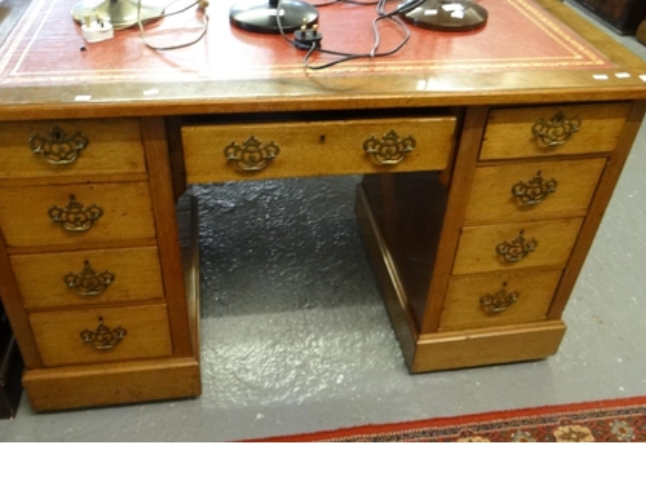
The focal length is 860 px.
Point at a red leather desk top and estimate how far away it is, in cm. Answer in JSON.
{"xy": [273, 57], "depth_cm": 170.1}
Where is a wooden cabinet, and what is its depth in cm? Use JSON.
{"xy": [88, 256], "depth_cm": 175.1}
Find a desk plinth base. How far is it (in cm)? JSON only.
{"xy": [447, 341], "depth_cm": 202.7}
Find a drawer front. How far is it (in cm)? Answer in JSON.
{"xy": [315, 147], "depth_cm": 166.4}
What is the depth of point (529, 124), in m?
1.71
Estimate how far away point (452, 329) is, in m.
2.03
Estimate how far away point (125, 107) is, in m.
1.54
